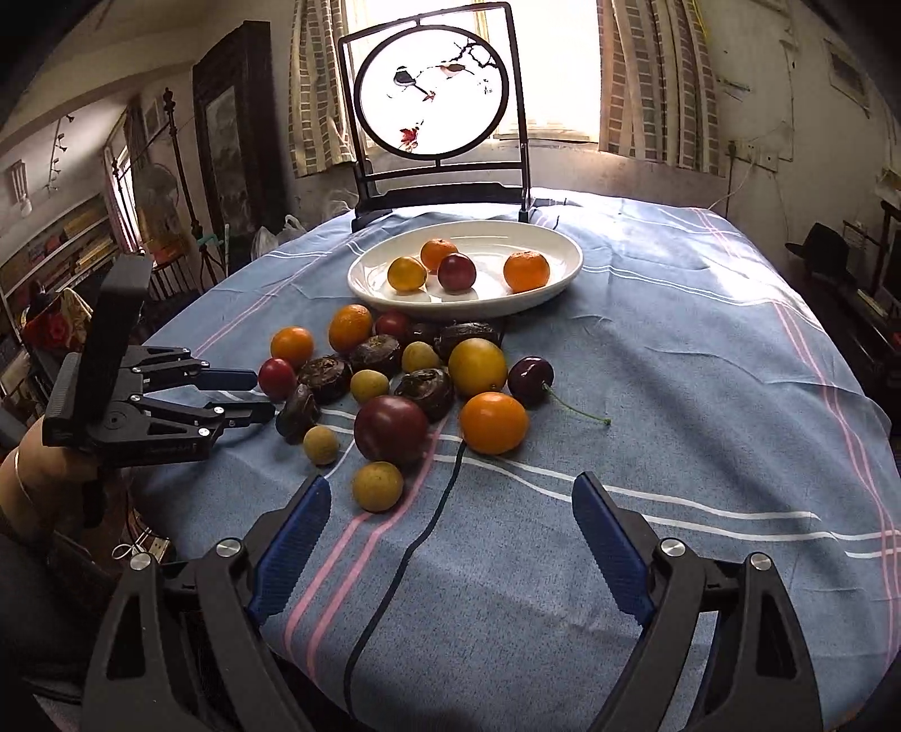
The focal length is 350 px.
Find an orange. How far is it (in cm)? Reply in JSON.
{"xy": [494, 423], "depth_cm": 17.8}
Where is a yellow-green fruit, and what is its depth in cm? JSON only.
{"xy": [378, 486], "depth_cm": 16.2}
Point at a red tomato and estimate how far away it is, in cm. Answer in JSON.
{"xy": [277, 379], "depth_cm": 24.4}
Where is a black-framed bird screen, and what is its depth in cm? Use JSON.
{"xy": [434, 90], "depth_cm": 47.9}
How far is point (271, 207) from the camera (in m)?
1.433
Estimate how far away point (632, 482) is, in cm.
16.5
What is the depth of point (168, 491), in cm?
16.8
